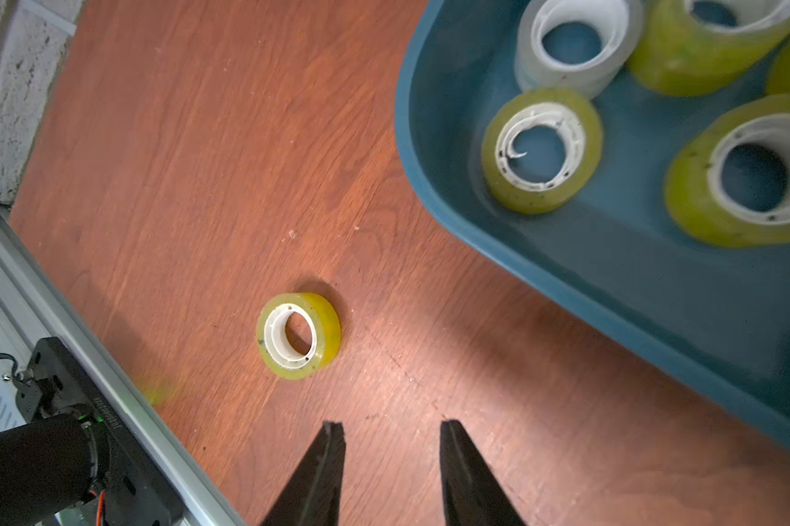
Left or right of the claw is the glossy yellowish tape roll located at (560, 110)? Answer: right
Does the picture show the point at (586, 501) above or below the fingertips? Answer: below
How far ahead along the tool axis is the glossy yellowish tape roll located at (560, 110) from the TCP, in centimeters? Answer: 8.4
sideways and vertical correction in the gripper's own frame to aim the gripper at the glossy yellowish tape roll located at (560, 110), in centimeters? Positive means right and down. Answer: (6.9, -8.6)
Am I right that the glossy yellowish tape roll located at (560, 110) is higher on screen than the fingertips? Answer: yes
